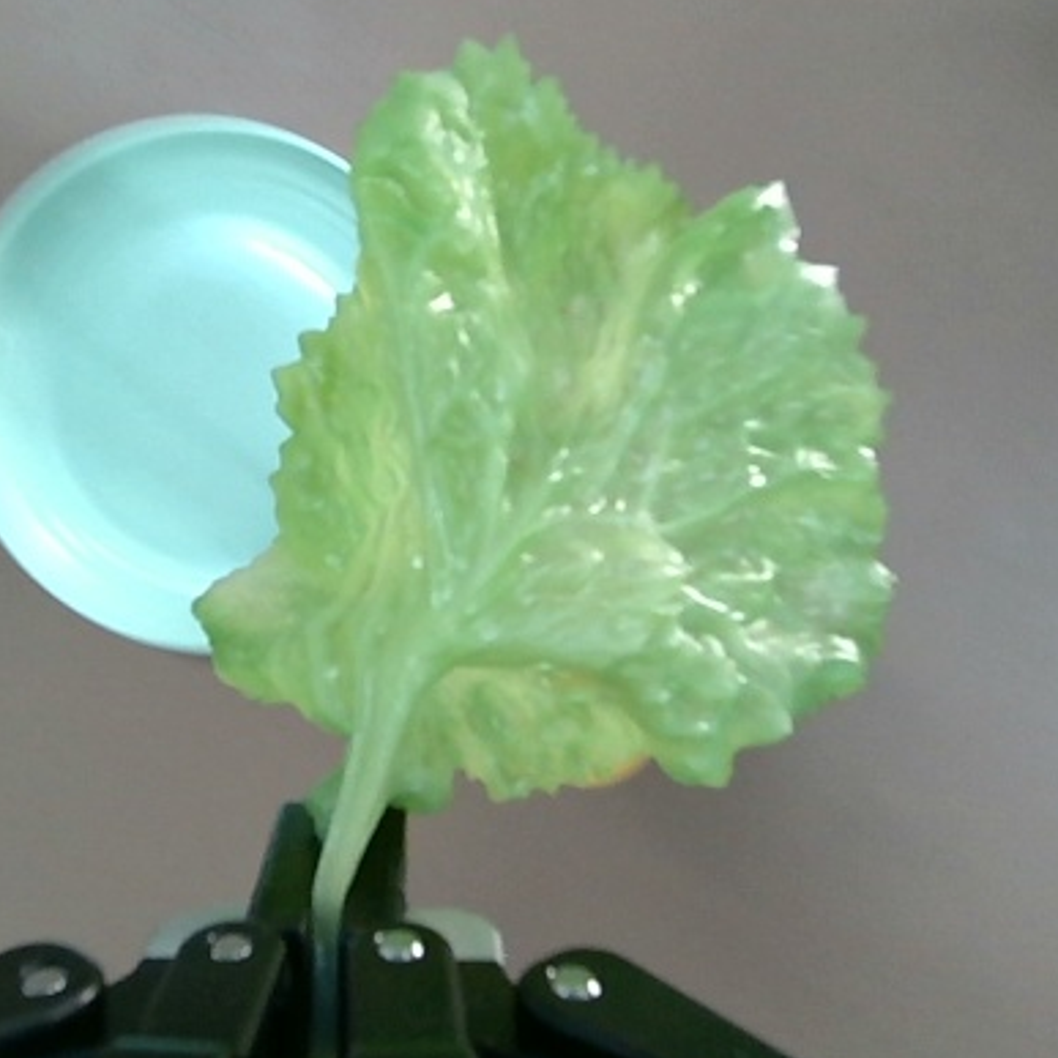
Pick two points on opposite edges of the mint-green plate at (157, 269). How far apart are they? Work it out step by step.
Physical size ≈ 19.0 cm
Opposite edges: (58, 594), (206, 119)
Size in the image = √((206 − 58)² + (594 − 119)²) = 498 px
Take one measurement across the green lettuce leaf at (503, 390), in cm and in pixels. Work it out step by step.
Physical size ≈ 11.0 cm
Opposite edges: (400, 80), (628, 765)
Size in the image = √((628 − 400)² + (765 − 80)²) = 722 px
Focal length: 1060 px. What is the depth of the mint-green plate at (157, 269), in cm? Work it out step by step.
Depth = focal length × physical size / size in the image = 1060 × 19.0 / 498 = 40.4 cm
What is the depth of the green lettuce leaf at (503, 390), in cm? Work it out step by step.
Depth = focal length × physical size / size in the image = 1060 × 11.0 / 722 = 16.1 cm
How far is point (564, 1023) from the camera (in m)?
0.104
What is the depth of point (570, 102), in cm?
40.5
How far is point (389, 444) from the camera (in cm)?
15.6
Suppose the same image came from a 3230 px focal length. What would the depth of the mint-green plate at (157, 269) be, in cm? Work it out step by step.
Depth = focal length × physical size / size in the image = 3230 × 19.0 / 498 = 123.2 cm
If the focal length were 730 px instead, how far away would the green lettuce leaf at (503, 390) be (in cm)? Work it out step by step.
Depth = focal length × physical size / size in the image = 730 × 11.0 / 722 = 11.1 cm
